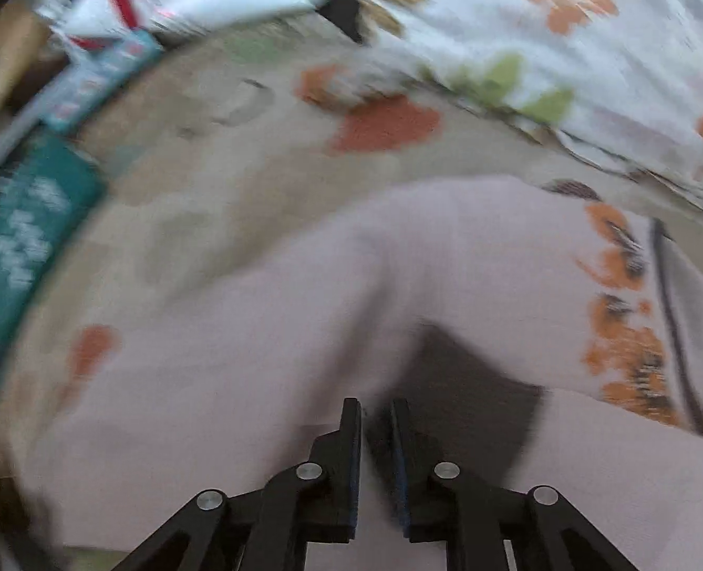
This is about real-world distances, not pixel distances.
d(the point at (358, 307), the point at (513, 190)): 0.120 m
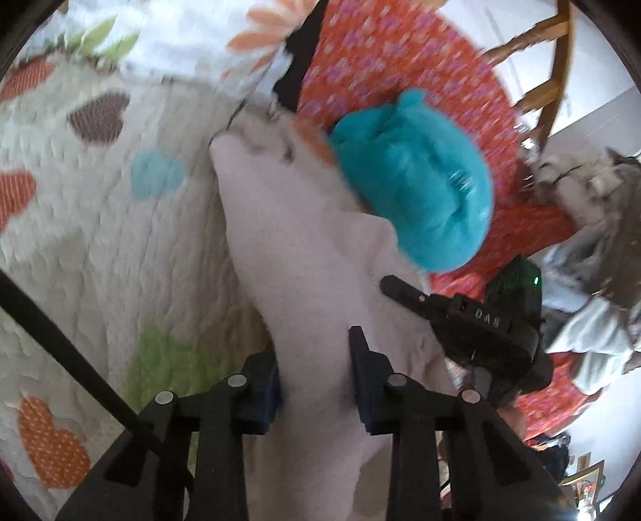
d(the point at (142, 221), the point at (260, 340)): 0.122 m
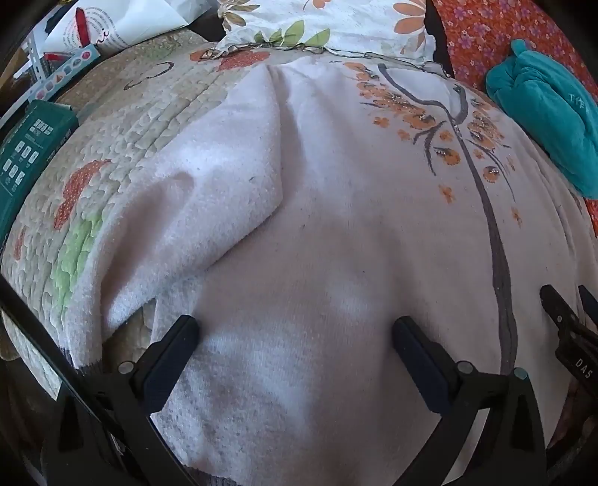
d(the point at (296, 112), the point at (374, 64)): 0.225 m
